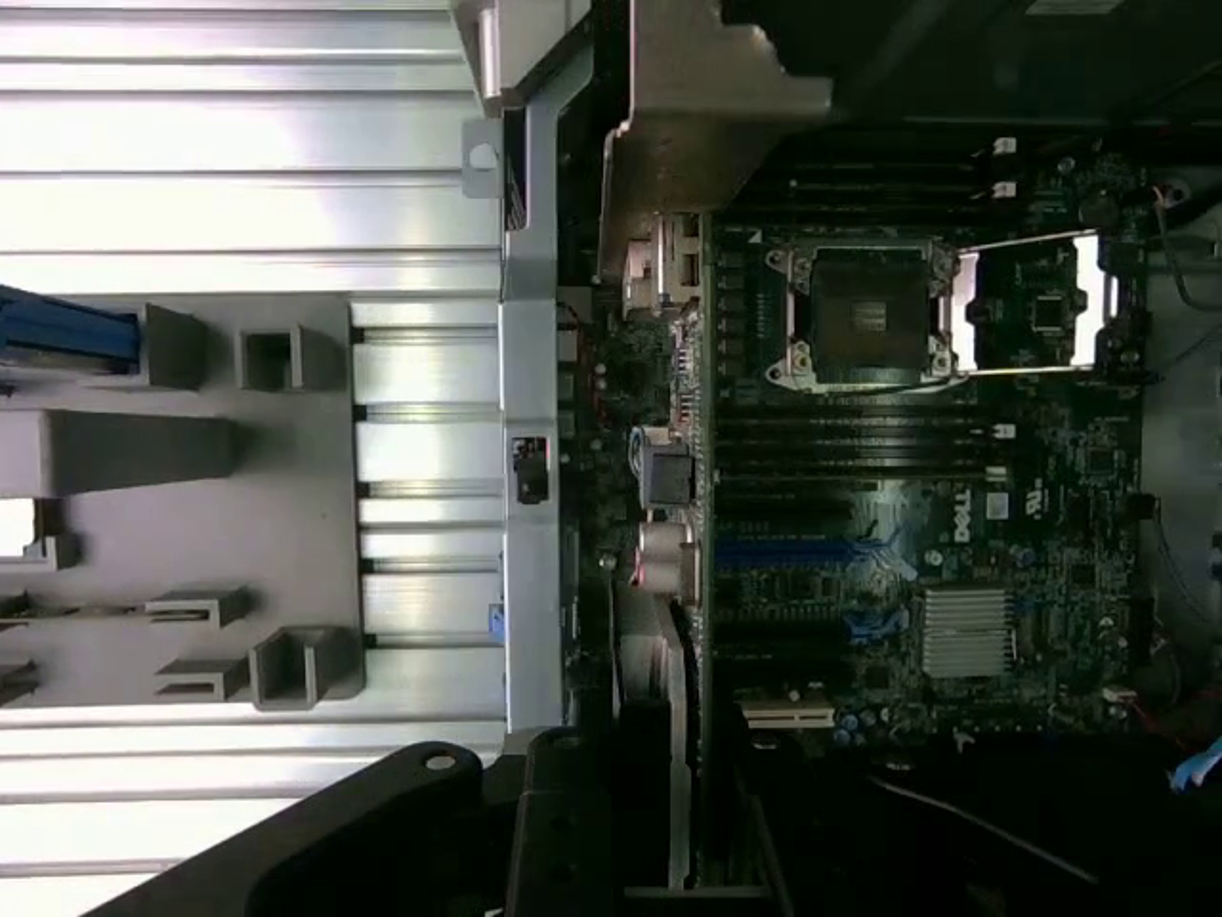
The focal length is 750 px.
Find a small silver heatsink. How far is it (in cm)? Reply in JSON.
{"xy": [965, 629], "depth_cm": 37.5}
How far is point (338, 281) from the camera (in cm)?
38.3
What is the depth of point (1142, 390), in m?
0.38
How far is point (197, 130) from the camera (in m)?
0.38
